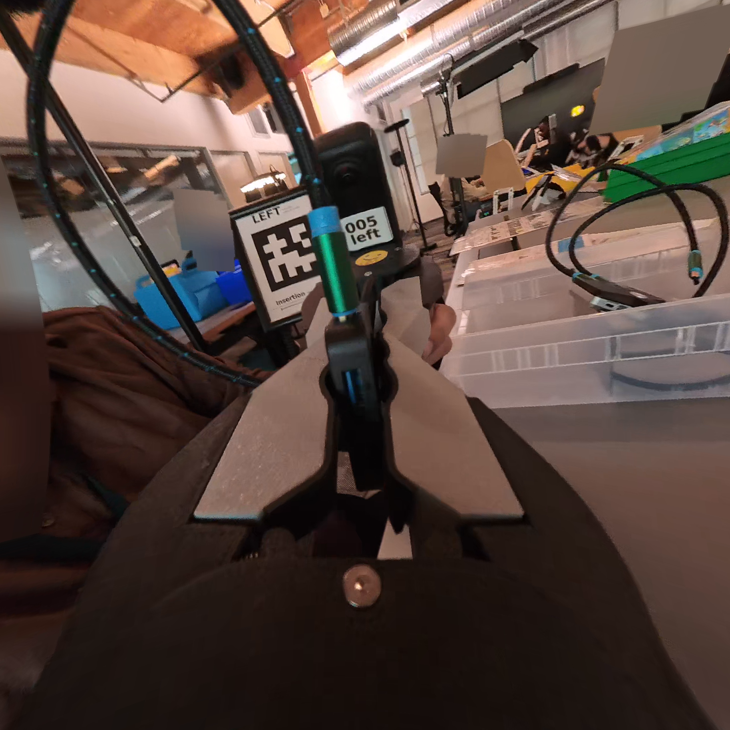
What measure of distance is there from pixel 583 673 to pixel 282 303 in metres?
0.81

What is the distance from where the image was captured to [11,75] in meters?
2.67

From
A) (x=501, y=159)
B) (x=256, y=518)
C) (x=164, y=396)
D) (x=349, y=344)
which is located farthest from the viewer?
(x=501, y=159)

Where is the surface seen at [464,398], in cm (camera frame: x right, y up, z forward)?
(2.9, -1.0, 9.4)

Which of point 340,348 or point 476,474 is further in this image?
point 340,348

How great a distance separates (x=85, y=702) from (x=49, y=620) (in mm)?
273

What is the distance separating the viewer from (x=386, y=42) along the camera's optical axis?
4641 millimetres

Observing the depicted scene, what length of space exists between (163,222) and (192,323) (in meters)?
3.68

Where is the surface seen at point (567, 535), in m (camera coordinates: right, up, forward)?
(0.038, -0.032, 0.061)

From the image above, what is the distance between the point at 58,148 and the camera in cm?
296.8

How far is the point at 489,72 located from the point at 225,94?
4950 millimetres

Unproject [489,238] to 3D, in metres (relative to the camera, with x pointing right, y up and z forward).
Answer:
(0.442, 0.447, 1.145)

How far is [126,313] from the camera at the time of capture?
129 millimetres

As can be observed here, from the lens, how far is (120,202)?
109.9 cm

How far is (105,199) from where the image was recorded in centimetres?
107.4

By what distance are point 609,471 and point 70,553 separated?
41.8 centimetres

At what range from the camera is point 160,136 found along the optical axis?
3.75 meters

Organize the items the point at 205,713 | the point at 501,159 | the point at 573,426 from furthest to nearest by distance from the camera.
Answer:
1. the point at 501,159
2. the point at 573,426
3. the point at 205,713

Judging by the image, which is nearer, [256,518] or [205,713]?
[205,713]

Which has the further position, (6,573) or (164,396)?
(164,396)

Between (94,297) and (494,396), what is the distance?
4061 mm

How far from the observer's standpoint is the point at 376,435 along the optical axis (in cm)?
11.1

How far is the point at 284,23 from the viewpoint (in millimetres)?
3995
